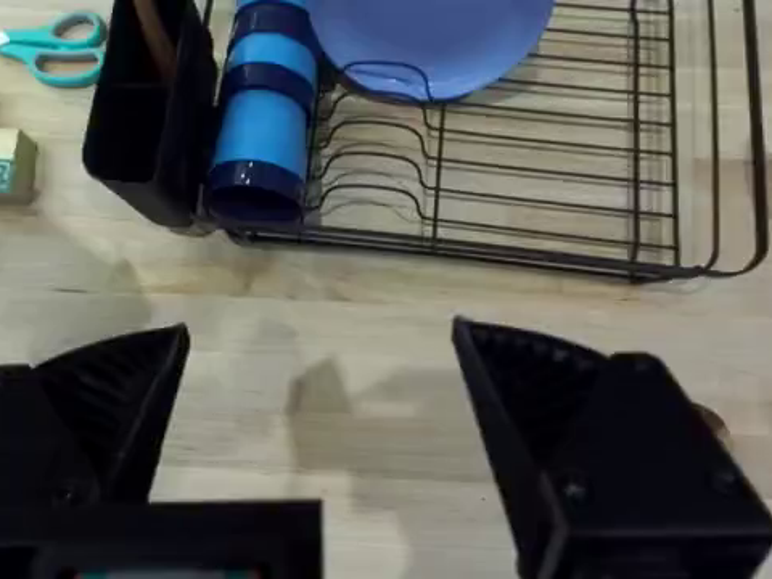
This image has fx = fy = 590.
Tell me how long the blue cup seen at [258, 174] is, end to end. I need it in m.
0.099
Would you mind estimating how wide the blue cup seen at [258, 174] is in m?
0.066
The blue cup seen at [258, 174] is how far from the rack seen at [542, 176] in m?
0.254
